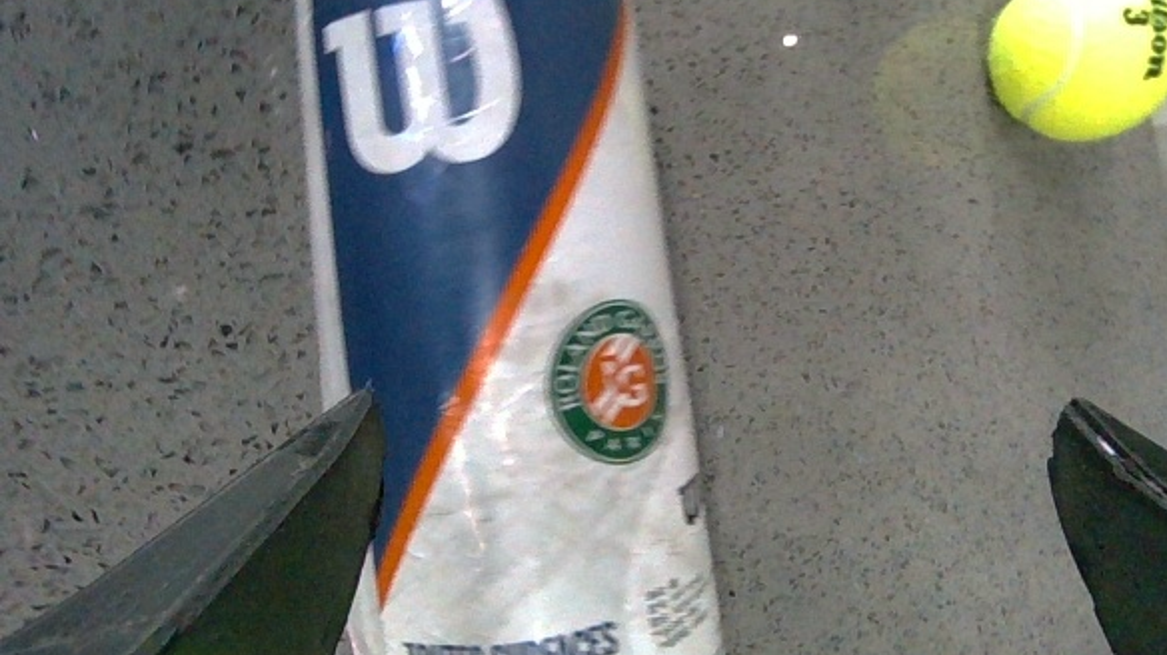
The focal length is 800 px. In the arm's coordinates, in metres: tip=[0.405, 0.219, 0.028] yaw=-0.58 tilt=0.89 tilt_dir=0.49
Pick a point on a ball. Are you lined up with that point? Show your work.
Ball: at (1090, 44)
Spot straight below the gripper: (550, 417)
Gap right in the picture: about 0.209 m
Gap up in the picture: about 0.132 m
Picture right, in the arm's axes = (cos(yaw), sin(yaw)) = (cos(-0.58), sin(-0.58)) = (0.836, -0.548)
Picture up, in the arm's axes = (-sin(yaw), cos(yaw)) = (0.548, 0.836)
Move = gap right * picture right + gap up * picture up = 0.209 * (0.836, -0.548) + 0.132 * (0.548, 0.836) = (0.247, -0.004) m
Target = tip + move = (0.405, 0.219) + (0.247, -0.004) = (0.652, 0.215) m
Length of the move = sqrt(0.247^2 + (-0.004)^2) = 0.247 m
Lined up (within 0.02 m)? 0.247 >= 0.02, so no
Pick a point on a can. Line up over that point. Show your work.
Can: at (490, 248)
Spot straight below the gripper: (550, 417)
Gap right in the picture: about -0.014 m
Gap up in the picture: about 0.028 m
Picture right, in the arm's axes = (cos(yaw), sin(yaw)) = (cos(-0.58), sin(-0.58)) = (0.836, -0.548)
Picture up, in the arm's axes = (-sin(yaw), cos(yaw)) = (0.548, 0.836)
Move = gap right * picture right + gap up * picture up = -0.014 * (0.836, -0.548) + 0.028 * (0.548, 0.836) = (0.004, 0.031) m
Target = tip + move = (0.405, 0.219) + (0.004, 0.031) = (0.409, 0.250) m
Length of the move = sqrt(0.004^2 + 0.031^2) = 0.031 m
Already lined up (within 0.02 m)? 0.031 >= 0.02, so no
